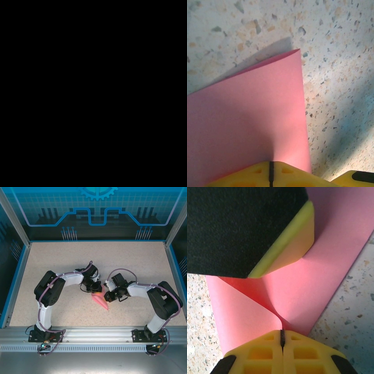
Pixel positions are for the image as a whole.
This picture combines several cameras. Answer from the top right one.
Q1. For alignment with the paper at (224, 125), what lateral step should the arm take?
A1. Best guess: 1.8 cm to the left.

